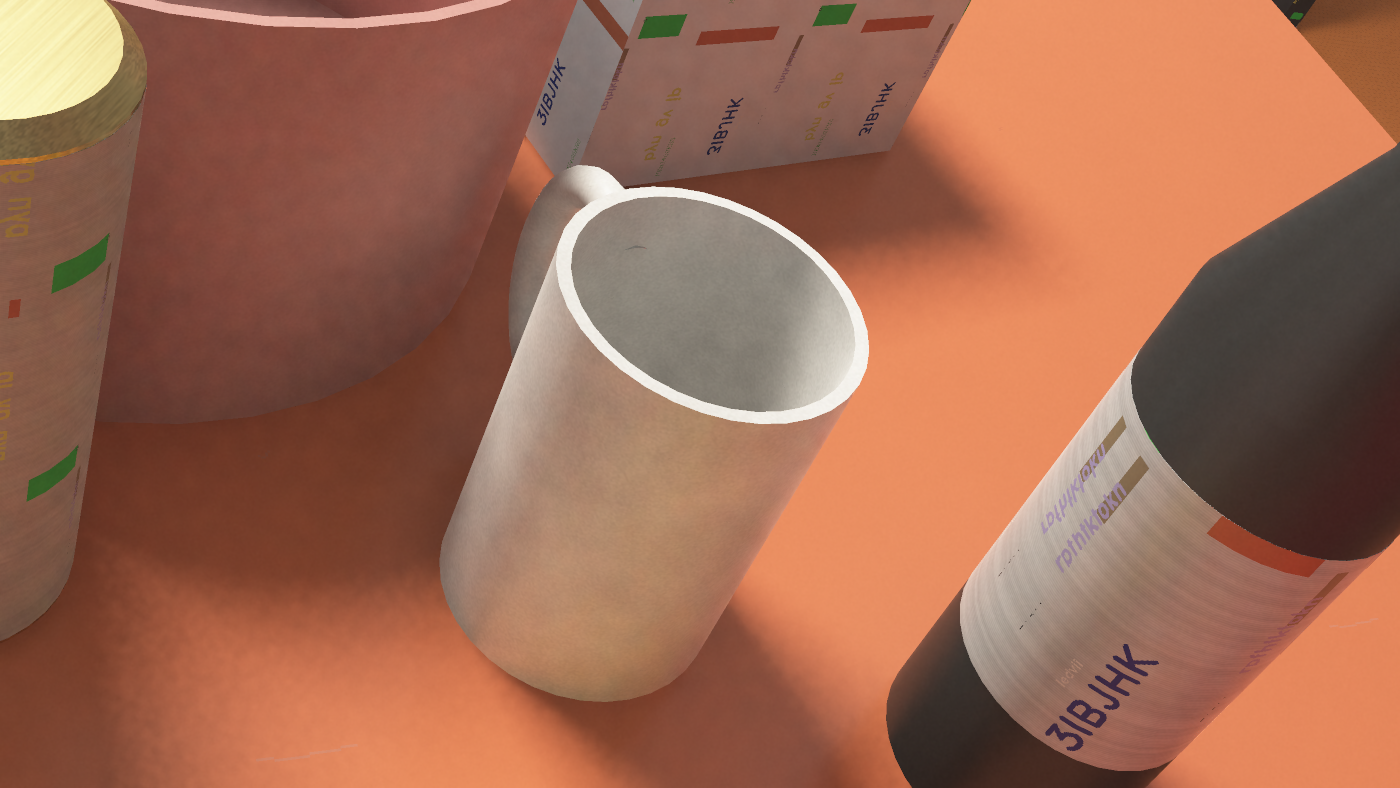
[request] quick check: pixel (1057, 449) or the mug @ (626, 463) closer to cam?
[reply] the mug @ (626, 463)
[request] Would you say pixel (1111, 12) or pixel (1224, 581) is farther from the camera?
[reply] pixel (1111, 12)
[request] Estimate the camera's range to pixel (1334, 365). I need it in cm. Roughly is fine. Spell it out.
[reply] twenty-nine centimetres
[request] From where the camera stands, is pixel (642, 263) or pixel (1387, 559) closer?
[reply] pixel (642, 263)
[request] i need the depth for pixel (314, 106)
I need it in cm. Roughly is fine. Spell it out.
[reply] thirty-three centimetres
